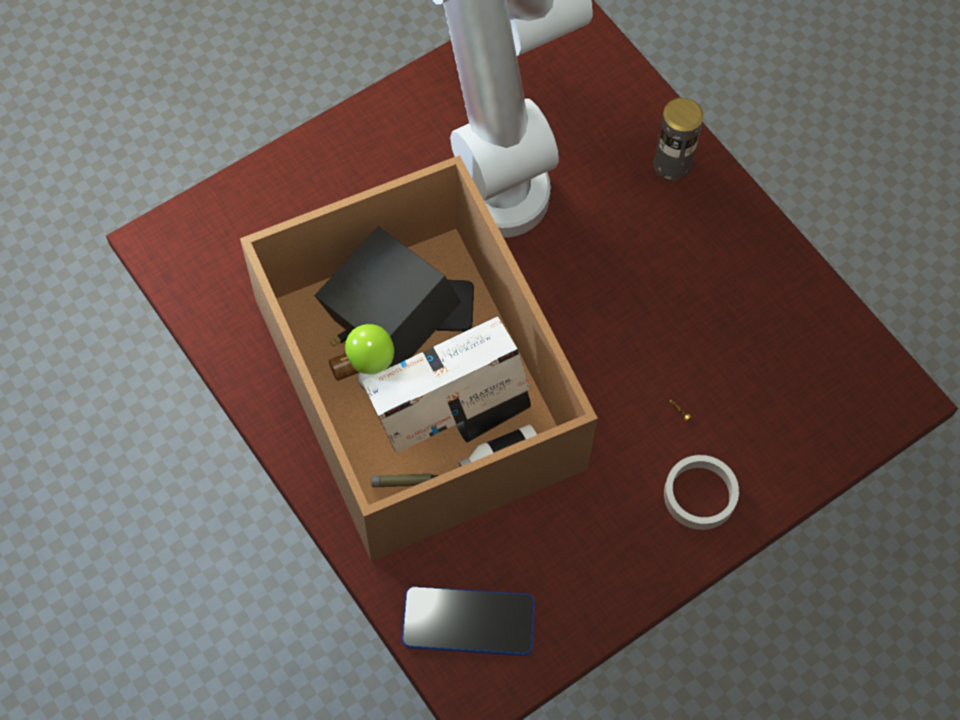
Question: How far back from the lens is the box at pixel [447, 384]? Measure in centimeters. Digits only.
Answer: 194

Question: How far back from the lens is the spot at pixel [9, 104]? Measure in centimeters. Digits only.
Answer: 315

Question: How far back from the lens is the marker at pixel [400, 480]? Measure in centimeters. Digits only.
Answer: 204

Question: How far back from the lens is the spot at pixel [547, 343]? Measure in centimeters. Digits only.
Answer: 196

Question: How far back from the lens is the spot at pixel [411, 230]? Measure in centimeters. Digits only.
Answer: 216

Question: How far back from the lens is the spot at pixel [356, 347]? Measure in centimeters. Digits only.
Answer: 195

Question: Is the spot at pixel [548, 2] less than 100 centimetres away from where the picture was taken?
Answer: no

